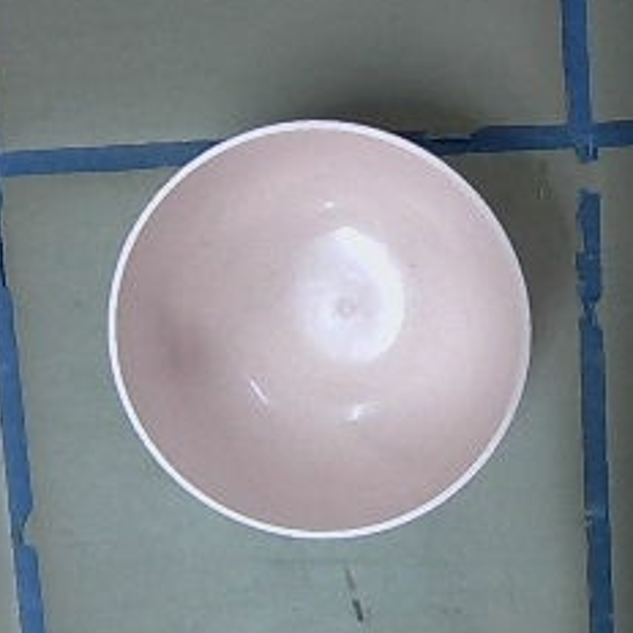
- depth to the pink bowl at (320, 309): 50 centimetres
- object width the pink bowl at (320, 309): 15 centimetres
